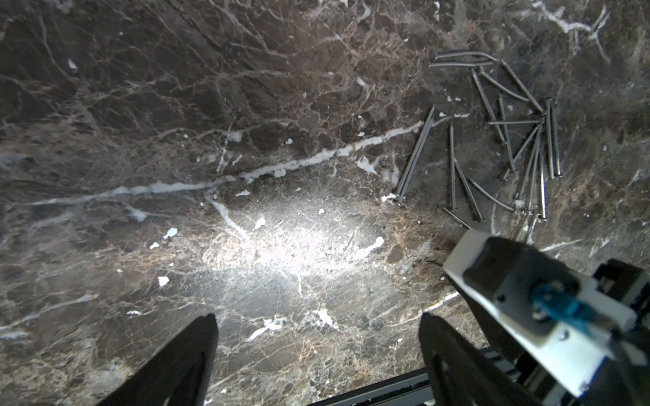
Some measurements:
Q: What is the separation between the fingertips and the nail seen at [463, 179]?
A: 0.185 meters
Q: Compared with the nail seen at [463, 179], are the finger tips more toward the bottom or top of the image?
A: bottom
